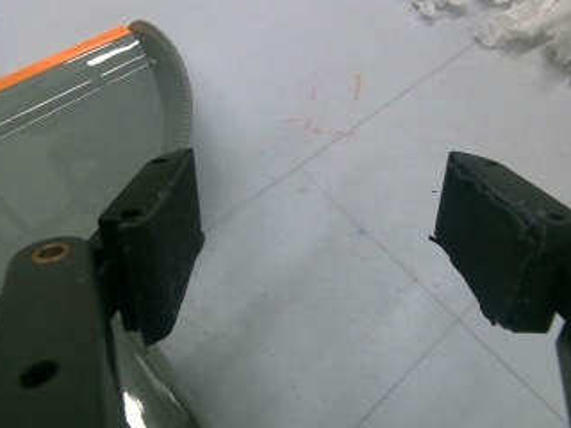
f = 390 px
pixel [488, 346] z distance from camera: 138 mm.
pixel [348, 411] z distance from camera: 128 mm.
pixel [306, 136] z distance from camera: 187 mm.
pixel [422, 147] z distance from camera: 183 mm.
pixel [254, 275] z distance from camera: 153 mm.
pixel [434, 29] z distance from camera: 224 mm.
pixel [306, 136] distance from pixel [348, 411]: 120 mm.
